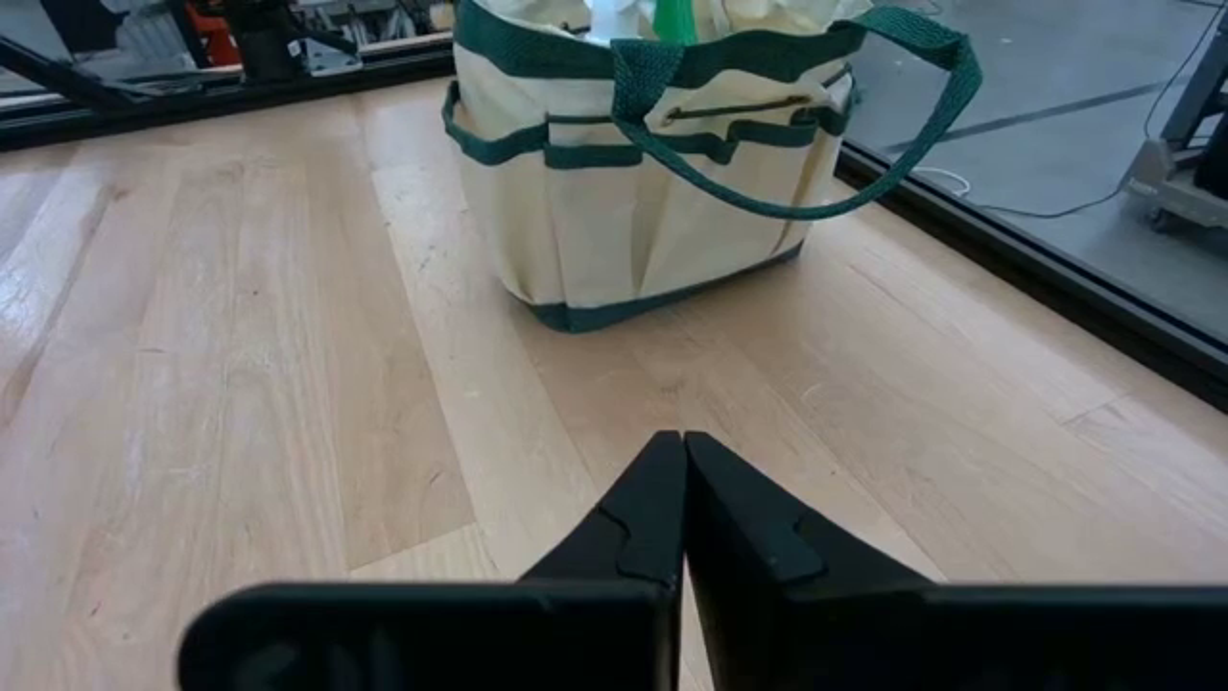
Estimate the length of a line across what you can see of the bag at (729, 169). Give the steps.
Physical size ≈ 17.5 cm
Endpoints: (460, 163), (907, 174)
Size in the image = √((907 - 460)² + (174 - 163)²) = 447 px
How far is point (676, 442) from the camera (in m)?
0.099
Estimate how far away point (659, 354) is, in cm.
30.3
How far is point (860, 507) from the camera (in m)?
0.232
